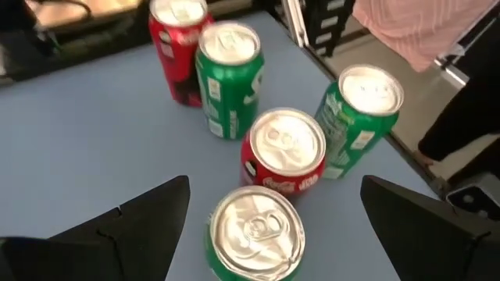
Is the cans at a distance of less than 3 centimetres from the tips of the gripper fingers? Answer yes or no.
Answer: No
